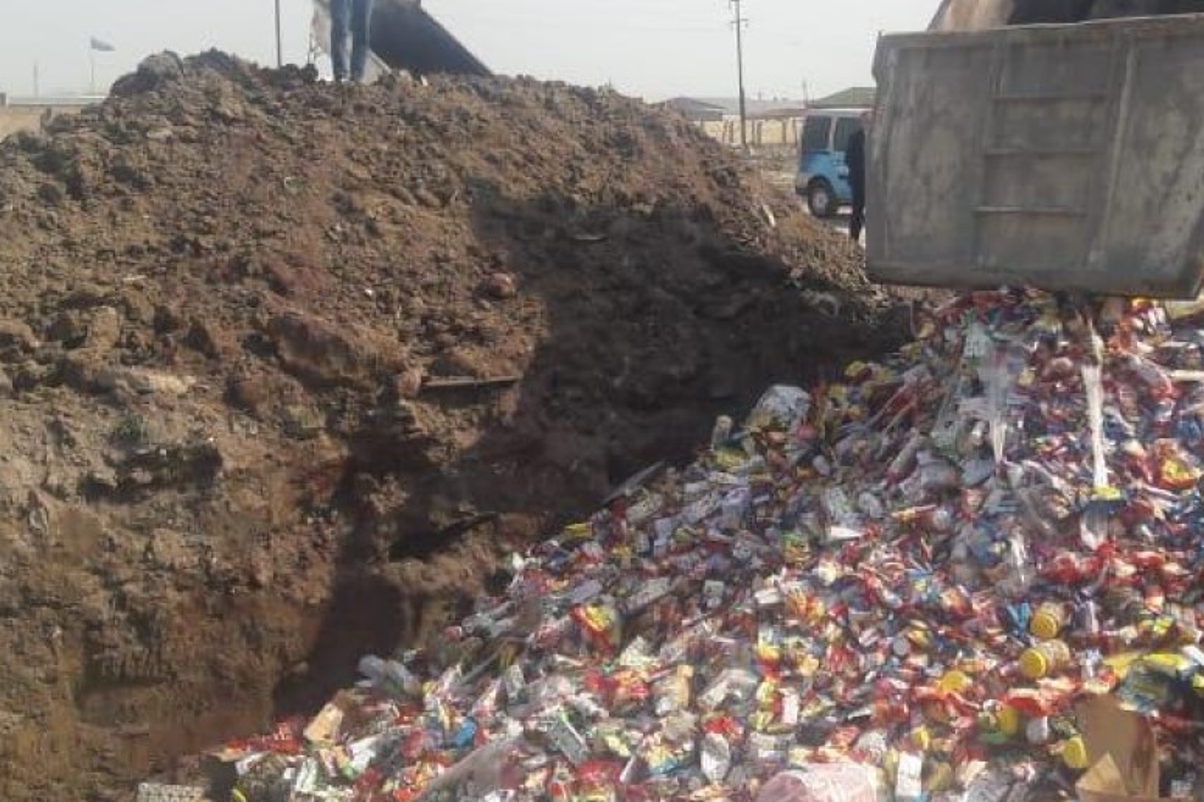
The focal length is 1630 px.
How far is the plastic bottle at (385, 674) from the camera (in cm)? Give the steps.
Edges: (357, 662), (422, 690)
Physical span ~ 25.6 cm
Apparent span = sqrt((422 - 357)**2 + (690 - 662)**2) = 71 px
Depth = focal length * physical span / apparent span = 1630 * 25.6 / 71 = 587.7 cm
